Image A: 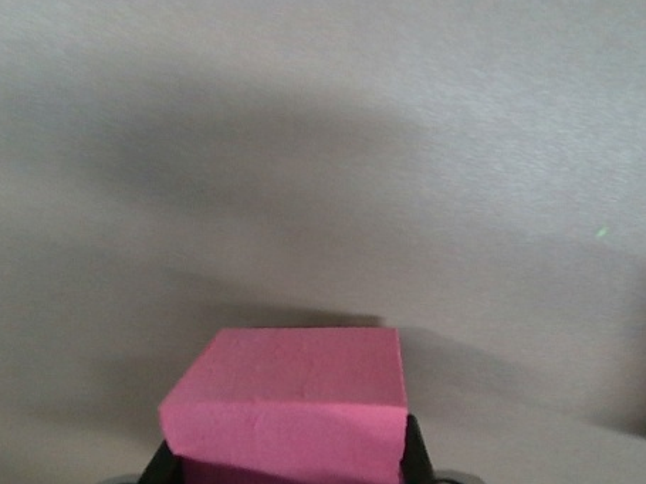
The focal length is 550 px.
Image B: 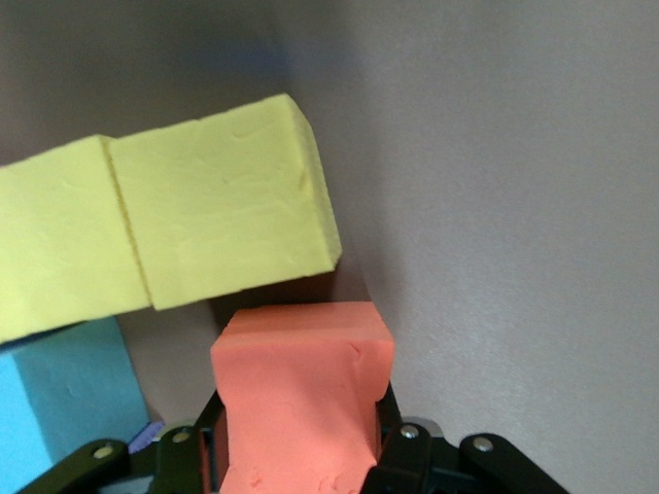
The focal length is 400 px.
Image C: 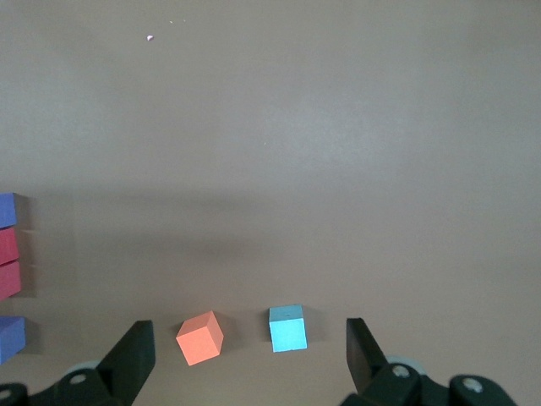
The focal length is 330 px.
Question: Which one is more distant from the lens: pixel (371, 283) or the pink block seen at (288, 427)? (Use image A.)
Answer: pixel (371, 283)

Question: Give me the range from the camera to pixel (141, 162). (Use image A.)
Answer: 18.8 cm

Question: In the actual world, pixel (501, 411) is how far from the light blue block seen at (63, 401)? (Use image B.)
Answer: 19.2 cm

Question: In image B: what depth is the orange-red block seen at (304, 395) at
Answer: 12.8 cm

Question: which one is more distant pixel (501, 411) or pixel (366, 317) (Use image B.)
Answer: pixel (501, 411)

